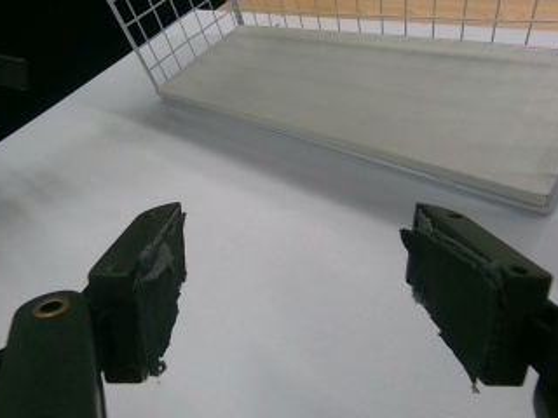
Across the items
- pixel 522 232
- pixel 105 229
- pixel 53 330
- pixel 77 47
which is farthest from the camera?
pixel 77 47

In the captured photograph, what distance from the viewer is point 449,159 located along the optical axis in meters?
0.255

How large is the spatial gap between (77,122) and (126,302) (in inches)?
18.56

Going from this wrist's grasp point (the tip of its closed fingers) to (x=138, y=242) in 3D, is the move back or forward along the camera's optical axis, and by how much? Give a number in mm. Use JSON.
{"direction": "back", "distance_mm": 32}

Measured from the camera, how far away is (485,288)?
0.073 m

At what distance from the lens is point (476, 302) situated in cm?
7.5

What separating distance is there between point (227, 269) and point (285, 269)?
0.041 metres

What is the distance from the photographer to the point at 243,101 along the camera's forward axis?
0.368 m

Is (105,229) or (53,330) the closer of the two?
(53,330)

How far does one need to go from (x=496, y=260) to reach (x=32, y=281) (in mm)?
336

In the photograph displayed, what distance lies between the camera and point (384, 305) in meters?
0.217

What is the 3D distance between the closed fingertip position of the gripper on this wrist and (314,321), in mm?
125

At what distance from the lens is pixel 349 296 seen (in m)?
0.226

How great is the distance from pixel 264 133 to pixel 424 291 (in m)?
0.277

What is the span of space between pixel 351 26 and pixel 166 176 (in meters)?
0.266

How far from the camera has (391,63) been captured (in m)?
0.345

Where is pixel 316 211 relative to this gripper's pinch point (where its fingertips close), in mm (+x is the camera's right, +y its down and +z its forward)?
(22, -5, 162)

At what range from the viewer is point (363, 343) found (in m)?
0.206

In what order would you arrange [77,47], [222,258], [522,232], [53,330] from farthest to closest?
[77,47] → [222,258] → [522,232] → [53,330]

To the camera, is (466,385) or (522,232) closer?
(466,385)

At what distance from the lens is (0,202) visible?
388 millimetres

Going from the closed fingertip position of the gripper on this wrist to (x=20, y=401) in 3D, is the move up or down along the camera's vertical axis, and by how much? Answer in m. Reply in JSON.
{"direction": "down", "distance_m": 0.018}

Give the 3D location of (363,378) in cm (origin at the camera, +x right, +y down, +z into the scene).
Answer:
(4.3, 8.7, 19.5)

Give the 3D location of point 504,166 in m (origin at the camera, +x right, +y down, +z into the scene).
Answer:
(0.140, -0.027, 0.240)

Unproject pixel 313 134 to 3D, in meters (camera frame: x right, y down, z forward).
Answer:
(0.028, -0.061, 0.314)

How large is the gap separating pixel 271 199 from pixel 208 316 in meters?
0.101

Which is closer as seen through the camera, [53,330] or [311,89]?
[53,330]
